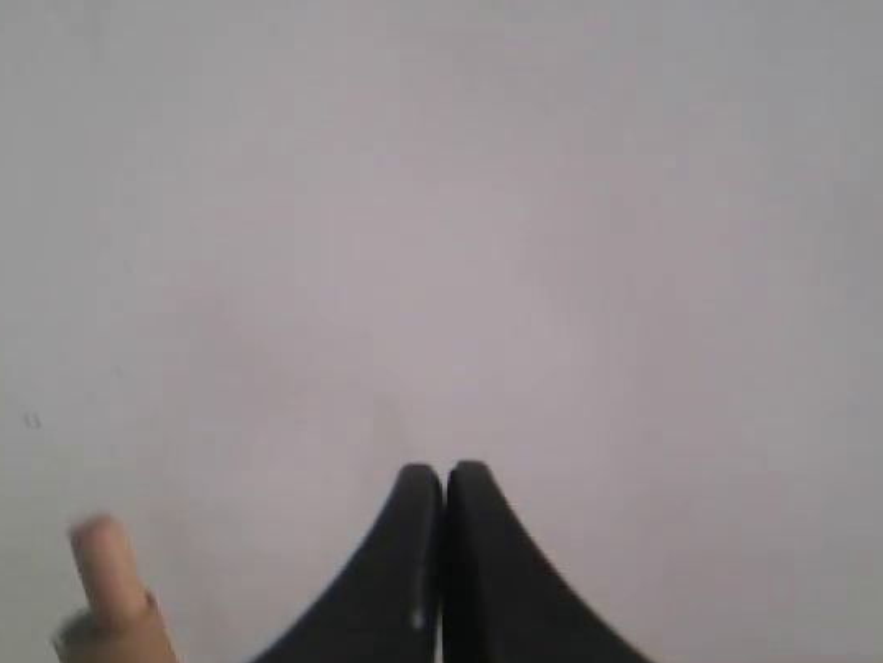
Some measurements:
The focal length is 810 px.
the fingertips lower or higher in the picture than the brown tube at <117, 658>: Higher
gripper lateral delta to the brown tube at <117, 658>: Left: 15.8 centimetres
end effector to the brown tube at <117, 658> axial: 21.1 centimetres
